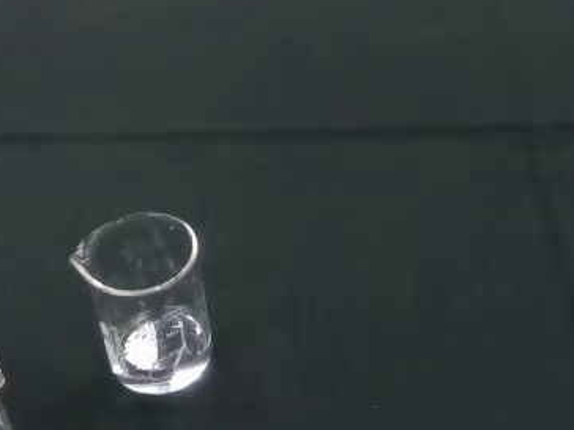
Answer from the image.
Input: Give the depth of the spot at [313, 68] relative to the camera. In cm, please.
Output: 86.9 cm
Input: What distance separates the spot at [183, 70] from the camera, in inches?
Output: 34.5 in
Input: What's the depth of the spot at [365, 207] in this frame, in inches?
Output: 28.8 in
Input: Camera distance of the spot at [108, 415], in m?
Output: 0.609 m
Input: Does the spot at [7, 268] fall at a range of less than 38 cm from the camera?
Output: no
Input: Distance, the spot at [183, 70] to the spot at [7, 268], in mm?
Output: 261 mm
